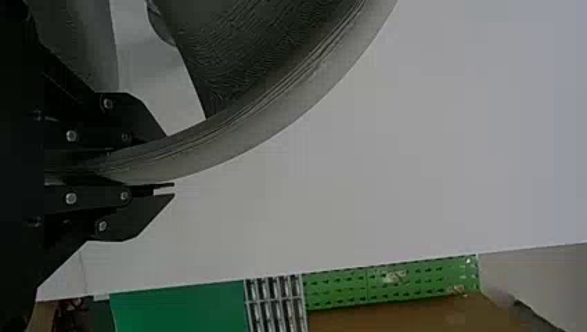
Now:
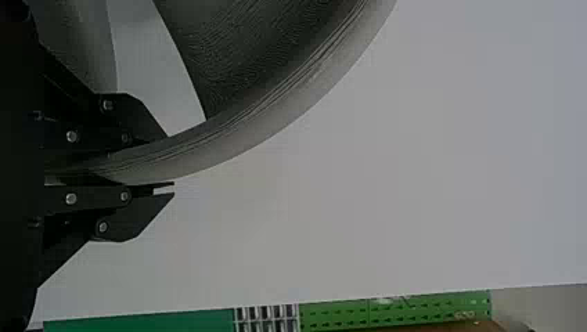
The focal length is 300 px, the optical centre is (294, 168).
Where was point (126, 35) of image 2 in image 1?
[162, 80]
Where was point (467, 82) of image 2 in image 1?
[416, 106]
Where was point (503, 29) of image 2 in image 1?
[442, 66]
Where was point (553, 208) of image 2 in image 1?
[482, 196]
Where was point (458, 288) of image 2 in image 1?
[414, 258]
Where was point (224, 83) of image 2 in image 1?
moved
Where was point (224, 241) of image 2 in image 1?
[241, 229]
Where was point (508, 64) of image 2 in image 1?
[447, 91]
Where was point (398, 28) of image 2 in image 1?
[363, 68]
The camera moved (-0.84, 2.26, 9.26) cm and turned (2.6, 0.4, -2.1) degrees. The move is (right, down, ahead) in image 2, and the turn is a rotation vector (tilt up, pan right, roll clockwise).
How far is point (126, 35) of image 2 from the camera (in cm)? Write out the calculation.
In image 1: (162, 80)
Lens distortion: small
With the camera's turn undone = (162, 80) rotated by (-2.6, -0.4, 2.1) degrees = (164, 90)
Parallax in y = 90 - 35 = 55 px
Pixels from centre = 90 - 168 = -78 px
Depth = (focal length * move down - pixels from centre * move ahead) / parallax = (300 * 2.26 - (-78) * 9.26) / 55 = (678 - (-722.28)) / 55 = 1400.28 / 55 = 25.5 cm
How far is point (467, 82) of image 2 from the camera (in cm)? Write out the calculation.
In image 1: (416, 106)
Lens distortion: small
With the camera's turn undone = (416, 106) rotated by (-2.6, -0.4, 2.1) degrees = (415, 125)
Parallax in x = 415 - 467 = -52 px
Pixels from centre = 415 - 294 = 121 px
Depth = (focal length * move right - pixels from centre * move ahead) / parallax = (300 * (-0.84) - 121 * 9.26) / (-52) = (-252 - 1120.46) / (-52) = -1372.46 / (-52) = 26.4 cm
